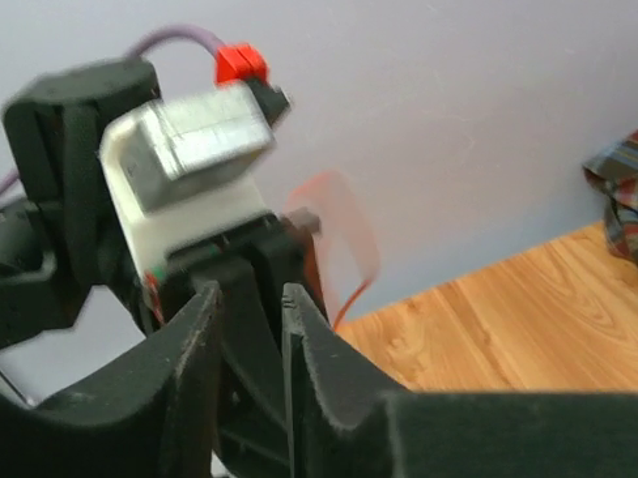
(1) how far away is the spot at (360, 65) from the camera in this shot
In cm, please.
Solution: 61.5 cm
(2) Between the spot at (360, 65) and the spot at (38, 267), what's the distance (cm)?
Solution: 43.9 cm
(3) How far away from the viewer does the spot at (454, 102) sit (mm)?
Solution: 659 mm
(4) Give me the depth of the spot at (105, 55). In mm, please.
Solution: 555 mm
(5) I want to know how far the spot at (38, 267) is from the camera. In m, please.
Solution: 0.275 m
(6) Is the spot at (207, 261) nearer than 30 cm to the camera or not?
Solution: yes
